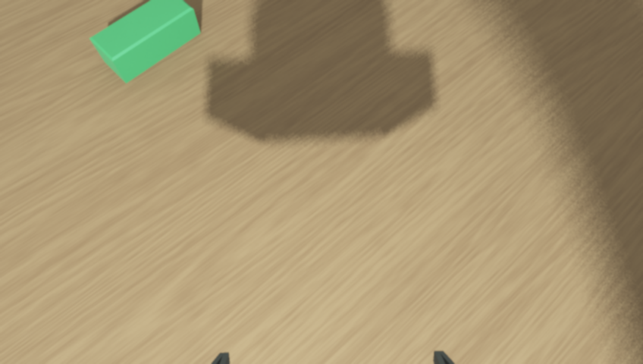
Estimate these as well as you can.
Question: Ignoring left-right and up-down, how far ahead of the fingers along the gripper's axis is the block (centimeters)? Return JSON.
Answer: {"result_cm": 20.6}

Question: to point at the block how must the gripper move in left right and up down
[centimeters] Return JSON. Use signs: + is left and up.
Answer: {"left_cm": 13.5, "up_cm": 11.3}

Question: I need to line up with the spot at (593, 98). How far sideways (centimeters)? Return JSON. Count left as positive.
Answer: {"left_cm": -22.5}

